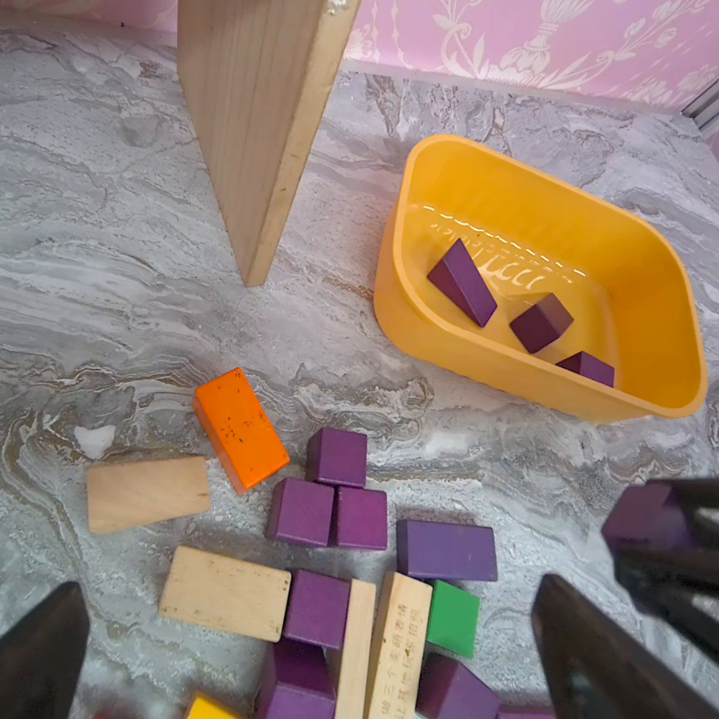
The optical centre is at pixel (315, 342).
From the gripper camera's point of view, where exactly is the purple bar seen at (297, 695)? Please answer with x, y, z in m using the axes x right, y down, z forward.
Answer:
(-0.007, 0.152, 0.208)
